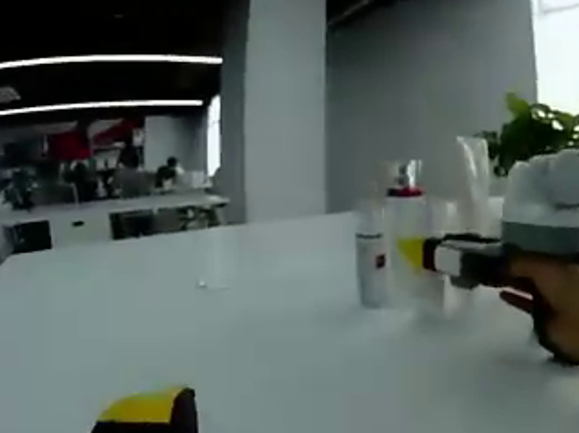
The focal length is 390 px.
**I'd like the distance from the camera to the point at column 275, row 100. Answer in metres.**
2.95

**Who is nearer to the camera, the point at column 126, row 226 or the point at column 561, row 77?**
point at column 561, row 77

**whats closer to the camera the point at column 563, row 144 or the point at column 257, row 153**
point at column 563, row 144

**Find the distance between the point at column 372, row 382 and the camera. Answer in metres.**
0.27

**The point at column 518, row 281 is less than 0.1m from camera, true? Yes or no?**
No.

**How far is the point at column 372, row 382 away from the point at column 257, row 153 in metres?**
2.75

